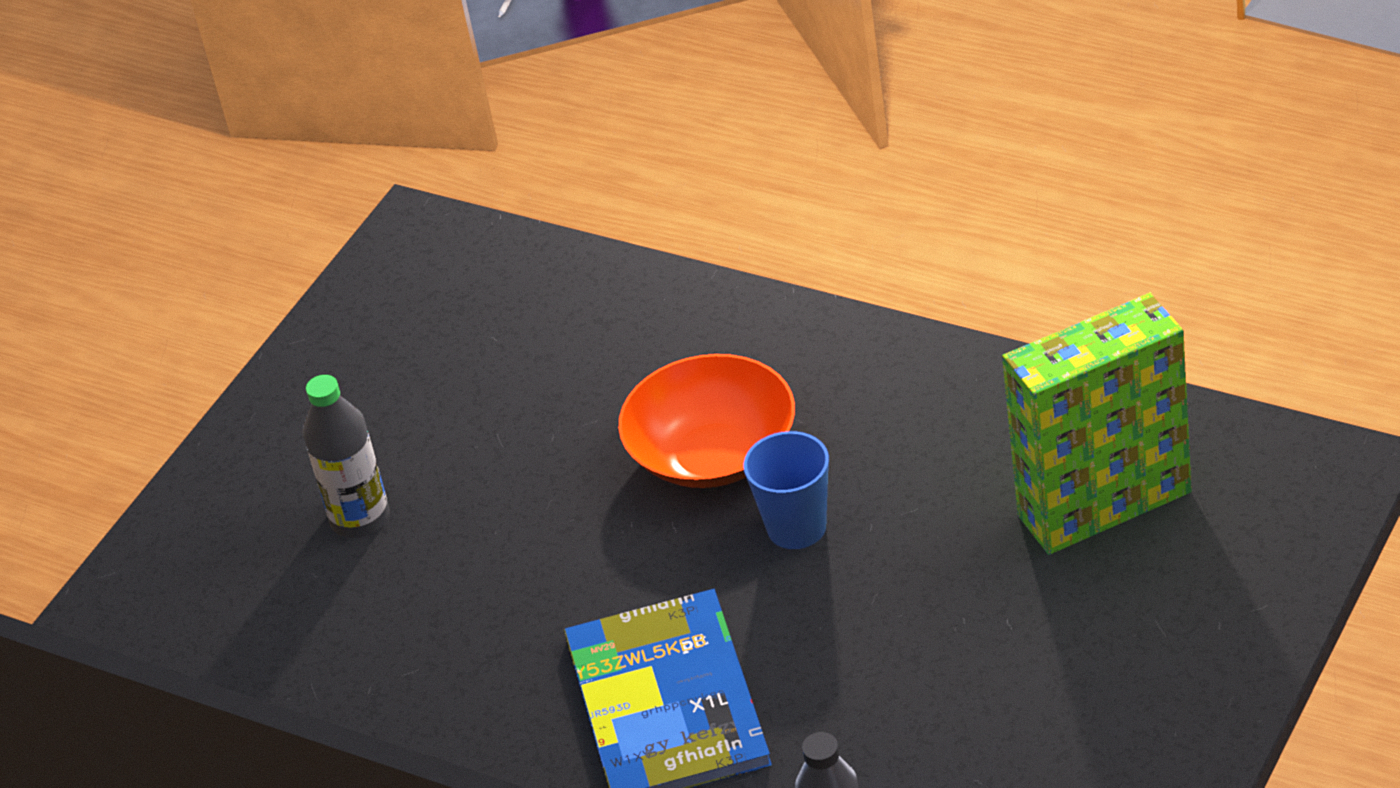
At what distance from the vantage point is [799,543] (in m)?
3.261

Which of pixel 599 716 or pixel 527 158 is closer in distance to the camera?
pixel 599 716

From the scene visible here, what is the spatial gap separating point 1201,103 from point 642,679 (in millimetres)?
1952

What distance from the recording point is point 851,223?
4736 millimetres

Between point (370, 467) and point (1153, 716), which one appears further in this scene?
point (370, 467)

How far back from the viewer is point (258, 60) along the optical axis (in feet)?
16.185

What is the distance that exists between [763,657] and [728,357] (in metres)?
0.360

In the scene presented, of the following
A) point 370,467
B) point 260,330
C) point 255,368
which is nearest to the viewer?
point 370,467

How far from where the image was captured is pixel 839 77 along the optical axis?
4917mm

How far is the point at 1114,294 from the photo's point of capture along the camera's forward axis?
4.562 metres

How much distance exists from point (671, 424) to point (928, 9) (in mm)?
1800

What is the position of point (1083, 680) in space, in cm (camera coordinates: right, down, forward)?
(34.8, 26.0, 310.3)

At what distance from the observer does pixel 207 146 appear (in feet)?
16.567

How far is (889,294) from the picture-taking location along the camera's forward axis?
4.621 m

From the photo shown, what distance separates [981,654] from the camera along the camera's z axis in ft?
10.307

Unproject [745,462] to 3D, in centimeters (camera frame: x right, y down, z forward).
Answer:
(4.3, 6.5, 323.2)

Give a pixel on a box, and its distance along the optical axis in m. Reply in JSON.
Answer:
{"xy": [1098, 422], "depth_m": 3.134}

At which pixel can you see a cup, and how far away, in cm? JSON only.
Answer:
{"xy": [790, 487], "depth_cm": 329.0}

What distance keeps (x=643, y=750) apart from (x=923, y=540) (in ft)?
1.180
